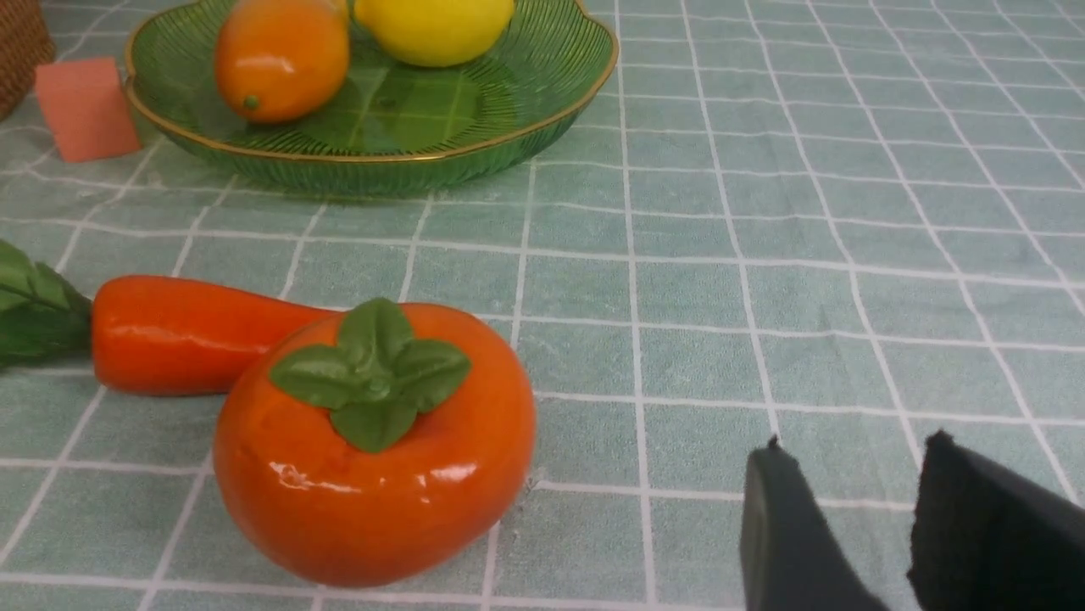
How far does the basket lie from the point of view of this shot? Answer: 16.9 in.
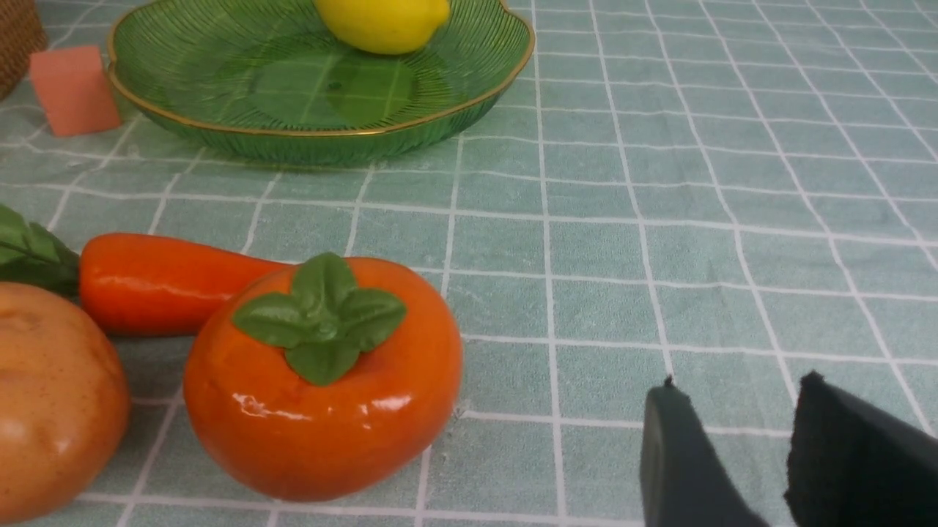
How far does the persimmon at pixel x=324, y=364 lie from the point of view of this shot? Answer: 7.7 in.
